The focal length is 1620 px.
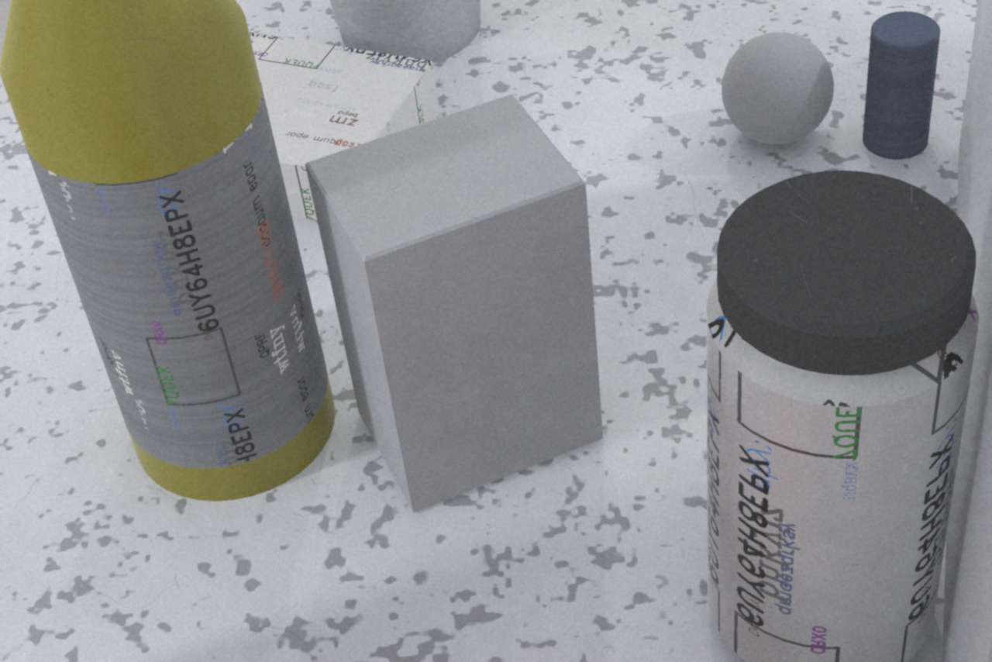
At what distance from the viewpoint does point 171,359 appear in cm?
44.8

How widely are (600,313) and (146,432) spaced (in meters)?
0.153

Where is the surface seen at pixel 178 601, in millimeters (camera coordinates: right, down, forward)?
(-90, 77, 462)

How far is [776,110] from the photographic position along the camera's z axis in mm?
565

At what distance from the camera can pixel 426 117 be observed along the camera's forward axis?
610 millimetres

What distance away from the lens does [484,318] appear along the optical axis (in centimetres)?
44.0

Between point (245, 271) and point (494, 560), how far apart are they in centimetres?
10.8

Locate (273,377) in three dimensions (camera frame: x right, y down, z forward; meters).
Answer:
(-0.064, 0.013, 0.465)

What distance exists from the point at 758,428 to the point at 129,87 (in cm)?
17.0

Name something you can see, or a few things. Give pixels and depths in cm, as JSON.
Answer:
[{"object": "cylinder", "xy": [900, 84], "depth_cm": 55.5}, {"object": "box", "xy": [463, 297], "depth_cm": 43.2}]

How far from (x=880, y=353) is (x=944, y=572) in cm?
13.2

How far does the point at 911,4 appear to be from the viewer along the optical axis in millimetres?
648

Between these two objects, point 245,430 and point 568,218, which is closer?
point 568,218

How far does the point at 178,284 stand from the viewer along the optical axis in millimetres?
430

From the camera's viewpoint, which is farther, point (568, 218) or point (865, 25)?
point (865, 25)

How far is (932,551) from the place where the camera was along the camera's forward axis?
1.289 feet

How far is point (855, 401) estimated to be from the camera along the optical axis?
344mm

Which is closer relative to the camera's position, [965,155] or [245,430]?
[245,430]
